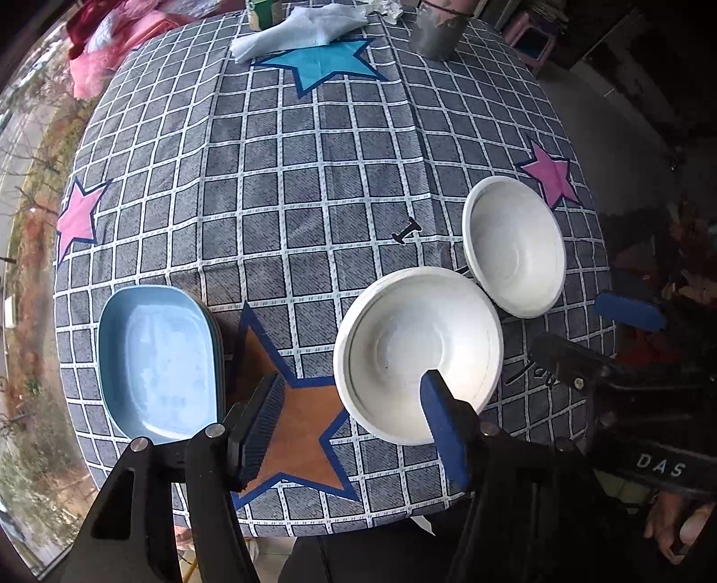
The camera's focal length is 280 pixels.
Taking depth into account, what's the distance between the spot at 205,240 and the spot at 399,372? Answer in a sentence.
The distance is about 8.3 inches.
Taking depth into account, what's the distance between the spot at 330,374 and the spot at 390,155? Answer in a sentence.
The distance is about 8.6 inches.
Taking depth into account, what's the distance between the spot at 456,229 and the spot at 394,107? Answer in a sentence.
The distance is about 6.3 inches.
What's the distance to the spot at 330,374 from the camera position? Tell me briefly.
9.0 inches from the camera.
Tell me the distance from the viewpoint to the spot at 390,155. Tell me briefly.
Approximately 9.7 inches.
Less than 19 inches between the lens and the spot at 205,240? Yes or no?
Yes.
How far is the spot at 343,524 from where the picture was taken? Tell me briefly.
Somewhere near 8.0 inches.
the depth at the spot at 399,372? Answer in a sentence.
The camera is 9.1 inches from the spot at 399,372.
